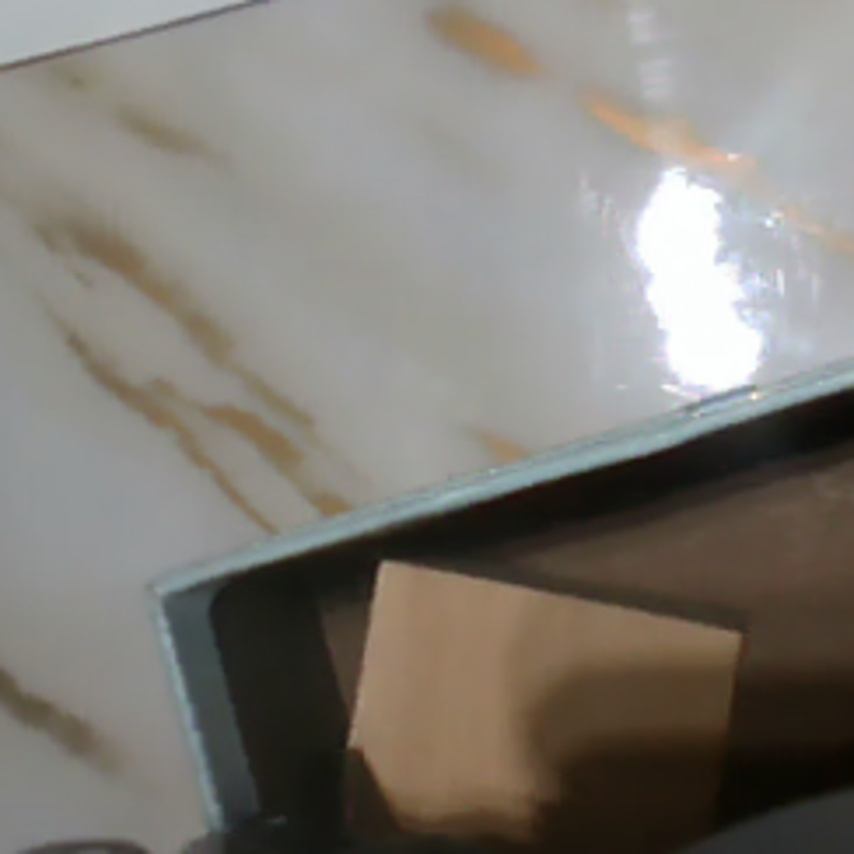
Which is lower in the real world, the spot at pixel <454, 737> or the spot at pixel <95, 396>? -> It's the spot at pixel <95, 396>.
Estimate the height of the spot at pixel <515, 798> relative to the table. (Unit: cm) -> Its height is 5.4 centimeters.
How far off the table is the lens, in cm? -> The camera is at 26.0 centimeters.
